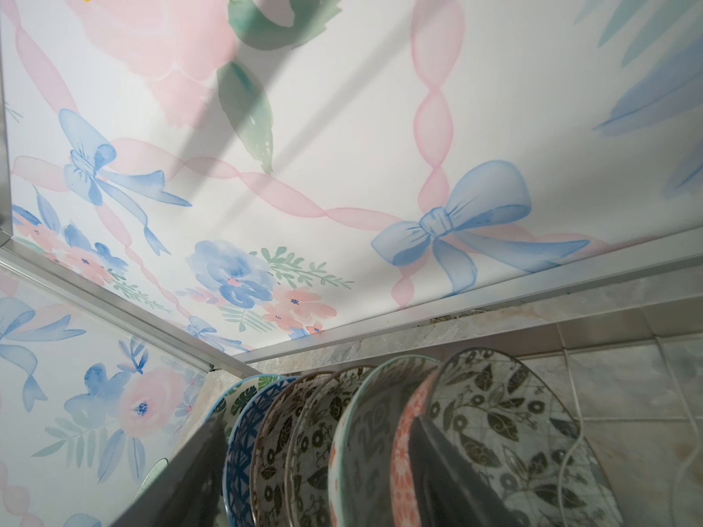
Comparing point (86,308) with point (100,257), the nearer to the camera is point (100,257).
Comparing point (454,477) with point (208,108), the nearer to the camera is point (454,477).
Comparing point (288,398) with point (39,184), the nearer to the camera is point (288,398).
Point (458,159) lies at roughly 24.0cm from the camera.
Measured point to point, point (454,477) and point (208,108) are 28.8cm apart.
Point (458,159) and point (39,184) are 53.5cm apart.
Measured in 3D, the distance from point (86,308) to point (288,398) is 65.8cm.
